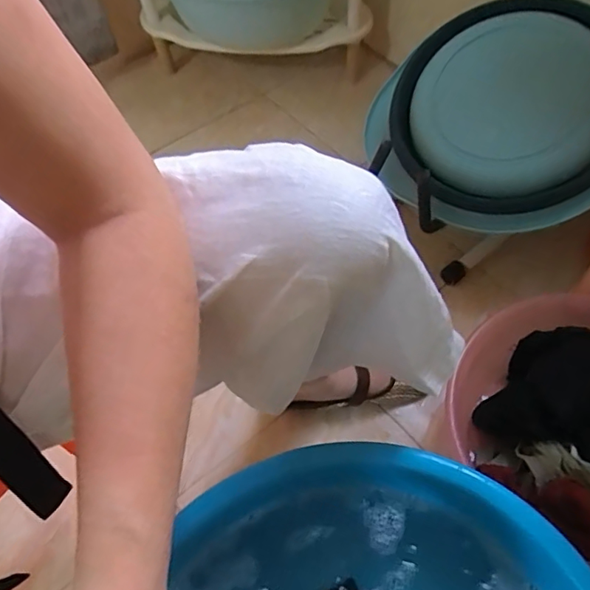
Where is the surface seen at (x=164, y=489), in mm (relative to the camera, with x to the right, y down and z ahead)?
(-63, 95, 249)

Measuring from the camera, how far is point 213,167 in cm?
31.5

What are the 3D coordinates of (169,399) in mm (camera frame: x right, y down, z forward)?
(-62, 53, 259)

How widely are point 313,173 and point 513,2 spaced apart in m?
0.648

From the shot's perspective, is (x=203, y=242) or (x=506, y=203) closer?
(x=203, y=242)

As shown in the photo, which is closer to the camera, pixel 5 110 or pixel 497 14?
pixel 5 110

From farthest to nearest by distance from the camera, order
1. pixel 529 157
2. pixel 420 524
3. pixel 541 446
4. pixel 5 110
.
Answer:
pixel 529 157 → pixel 541 446 → pixel 420 524 → pixel 5 110

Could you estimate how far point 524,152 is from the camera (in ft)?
2.215

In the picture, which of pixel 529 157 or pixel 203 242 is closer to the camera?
pixel 203 242

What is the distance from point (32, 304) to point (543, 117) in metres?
0.665

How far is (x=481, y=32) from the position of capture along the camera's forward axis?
75.9 centimetres

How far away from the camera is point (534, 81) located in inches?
28.13

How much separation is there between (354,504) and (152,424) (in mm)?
352

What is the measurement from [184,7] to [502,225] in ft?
2.325

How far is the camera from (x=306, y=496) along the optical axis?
0.537m

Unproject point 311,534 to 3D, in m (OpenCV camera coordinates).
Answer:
(0.017, 0.251, 0.520)

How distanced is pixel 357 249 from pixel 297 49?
0.895 meters

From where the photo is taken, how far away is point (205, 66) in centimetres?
117.5

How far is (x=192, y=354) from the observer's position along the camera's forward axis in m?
0.274

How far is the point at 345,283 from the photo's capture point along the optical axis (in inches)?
12.04

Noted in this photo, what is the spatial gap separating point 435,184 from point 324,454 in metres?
0.399

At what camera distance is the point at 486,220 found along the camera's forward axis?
0.695m

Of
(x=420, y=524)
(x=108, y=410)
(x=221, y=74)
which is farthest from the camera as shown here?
(x=221, y=74)
